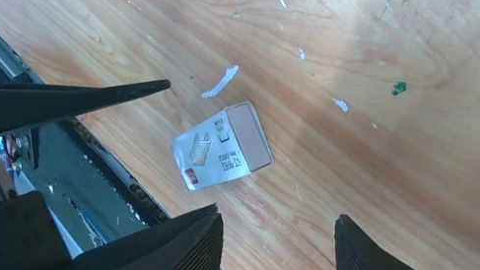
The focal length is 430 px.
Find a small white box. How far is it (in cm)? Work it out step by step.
Position in the image: (221, 150)
Opposite edges: (209, 118), (232, 179)
Size in pixels = √((232 − 209)² + (179 − 118)²) = 65 px
Actual size ≈ 3.0 cm
Depth = focal length × actual size ÷ size in pixels = 430 × 3.0 ÷ 65 = 19.8 cm
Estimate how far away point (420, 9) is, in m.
0.131
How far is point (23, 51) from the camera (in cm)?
36.9
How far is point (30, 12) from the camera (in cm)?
33.5
